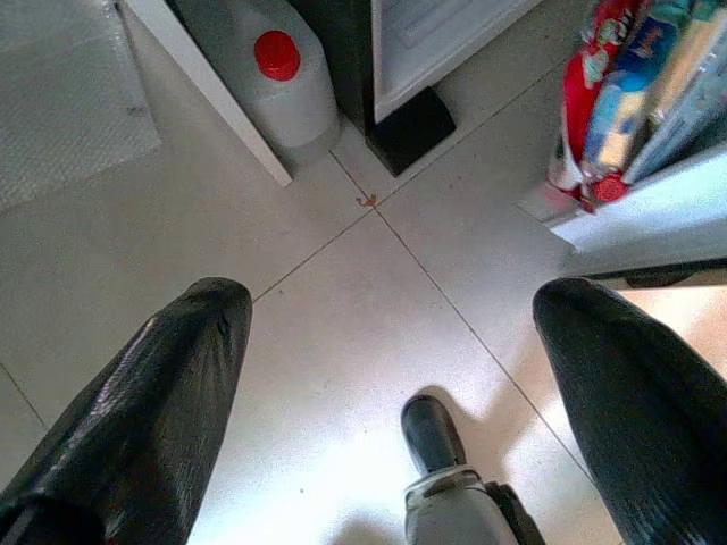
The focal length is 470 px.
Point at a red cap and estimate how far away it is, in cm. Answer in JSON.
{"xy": [277, 70], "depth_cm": 46.1}
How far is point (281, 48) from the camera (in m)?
0.46
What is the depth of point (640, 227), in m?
0.43
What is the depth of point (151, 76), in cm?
68.4
